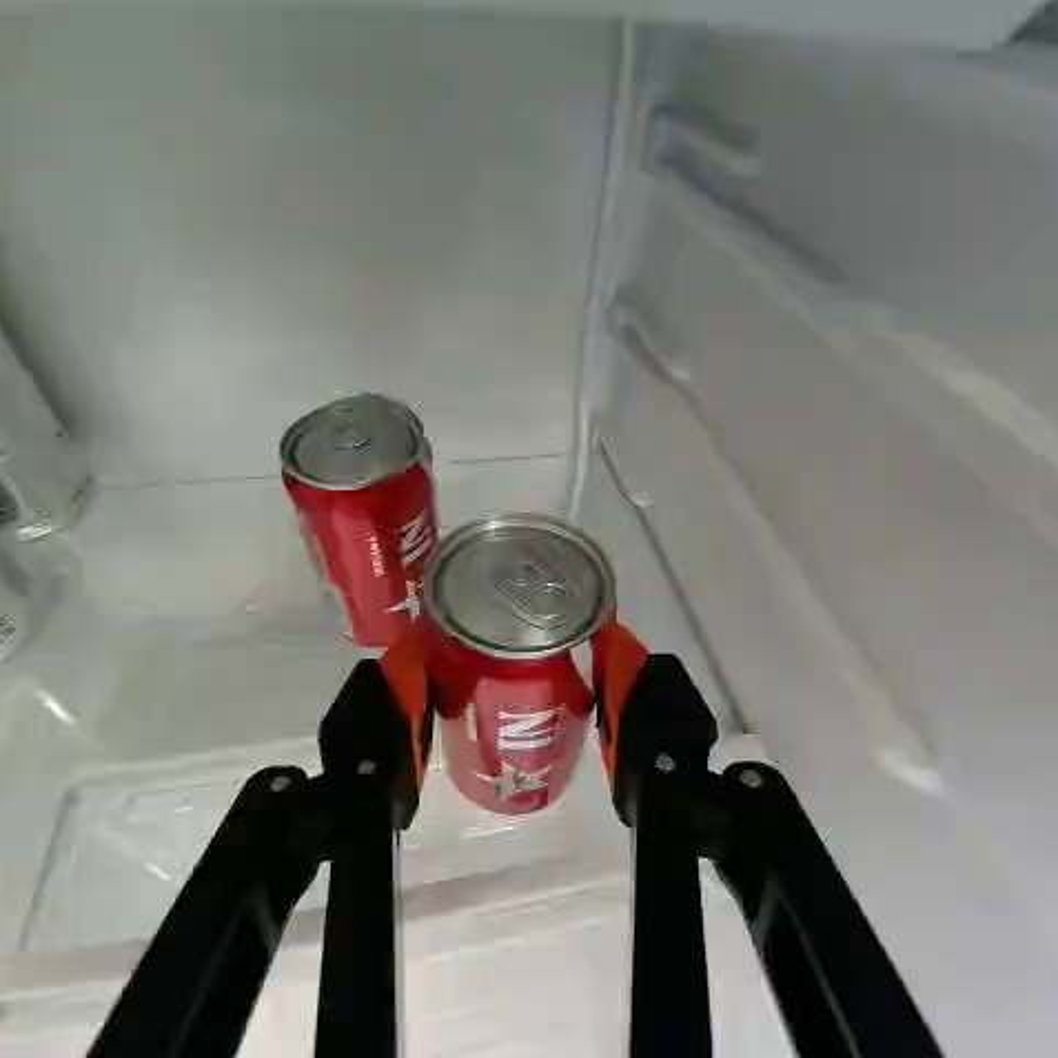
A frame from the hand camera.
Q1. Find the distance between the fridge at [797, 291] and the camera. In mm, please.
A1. 179

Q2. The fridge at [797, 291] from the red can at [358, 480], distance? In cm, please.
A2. 16

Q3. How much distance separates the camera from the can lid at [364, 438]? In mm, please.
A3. 194

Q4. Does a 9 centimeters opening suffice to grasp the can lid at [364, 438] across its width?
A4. Yes.

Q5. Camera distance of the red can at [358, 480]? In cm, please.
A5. 18

